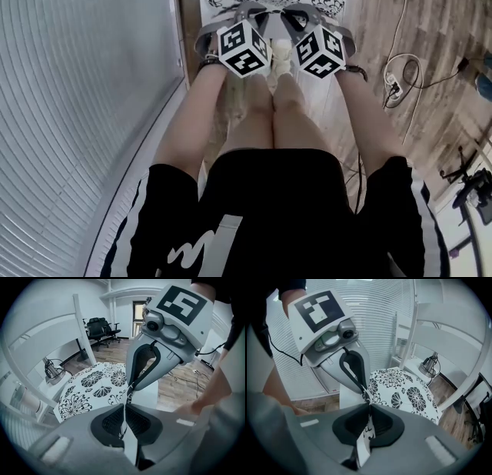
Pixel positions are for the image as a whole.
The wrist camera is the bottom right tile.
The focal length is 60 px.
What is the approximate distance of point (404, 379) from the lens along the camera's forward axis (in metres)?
0.264

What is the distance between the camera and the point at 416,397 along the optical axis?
0.606 ft

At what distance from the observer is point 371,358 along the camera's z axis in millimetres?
606

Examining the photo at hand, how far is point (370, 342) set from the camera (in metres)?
0.493

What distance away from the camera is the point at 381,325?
417 millimetres

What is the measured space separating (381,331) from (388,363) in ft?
1.301

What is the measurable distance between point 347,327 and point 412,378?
34.9 centimetres

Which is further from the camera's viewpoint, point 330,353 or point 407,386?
point 407,386

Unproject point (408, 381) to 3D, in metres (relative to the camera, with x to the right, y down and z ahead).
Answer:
(0.187, 0.032, 0.257)

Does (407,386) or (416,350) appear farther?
(416,350)

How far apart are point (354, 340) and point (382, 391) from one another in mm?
194

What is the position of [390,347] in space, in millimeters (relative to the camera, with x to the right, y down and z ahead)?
(215, -297, 585)

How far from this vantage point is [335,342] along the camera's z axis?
0.325 ft

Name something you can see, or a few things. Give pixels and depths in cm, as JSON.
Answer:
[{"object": "cushion", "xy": [408, 393], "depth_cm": 20.1}]

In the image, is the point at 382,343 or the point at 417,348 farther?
the point at 417,348

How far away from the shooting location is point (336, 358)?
107 millimetres

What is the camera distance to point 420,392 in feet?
0.662

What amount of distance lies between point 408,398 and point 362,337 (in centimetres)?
53.5
